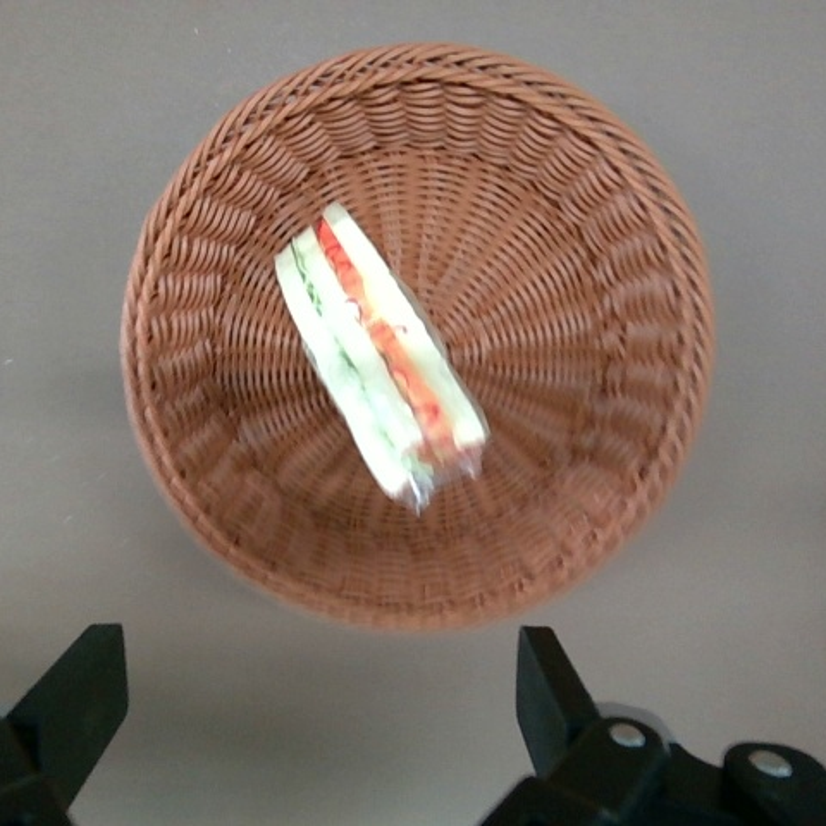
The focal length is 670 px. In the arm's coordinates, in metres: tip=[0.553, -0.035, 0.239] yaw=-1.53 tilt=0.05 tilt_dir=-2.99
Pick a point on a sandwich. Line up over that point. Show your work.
Sandwich: at (382, 362)
Spot straight below the gripper: (350, 432)
Error right in the picture ~ 0.017 m
Error up in the picture ~ 0.049 m
Picture right, in the arm's axes = (cos(yaw), sin(yaw)) = (cos(-1.53), sin(-1.53)) = (0.041, -0.999)
Picture up, in the arm's axes = (-sin(yaw), cos(yaw)) = (0.999, 0.041)
Move = error right * picture right + error up * picture up = 0.017 * (0.041, -0.999) + 0.049 * (0.999, 0.041) = (0.050, -0.015) m
New position = tip + move = (0.553, -0.035) + (0.050, -0.015) = (0.603, -0.050) m
Length of the move = sqrt(0.050**2 + (-0.015)**2) = 0.052 m
Lined up before moving (within 0.02 m)? 0.052 >= 0.02, so no
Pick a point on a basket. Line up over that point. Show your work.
Basket: at (596, 432)
Spot straight below the gripper: (350, 432)
Error right in the picture ~ 0.138 m
Error up in the picture ~ -0.001 m
Picture right, in the arm's axes = (cos(yaw), sin(yaw)) = (cos(-1.53), sin(-1.53)) = (0.041, -0.999)
Picture up, in the arm's axes = (-sin(yaw), cos(yaw)) = (0.999, 0.041)
Move = error right * picture right + error up * picture up = 0.138 * (0.041, -0.999) + (-0.001) * (0.999, 0.041) = (0.005, -0.138) m
New position = tip + move = (0.553, -0.035) + (0.005, -0.138) = (0.558, -0.173) m
Length of the move = sqrt(0.005**2 + (-0.138)**2) = 0.138 m
Lined up before moving (within 0.02 m)? 0.138 >= 0.02, so no
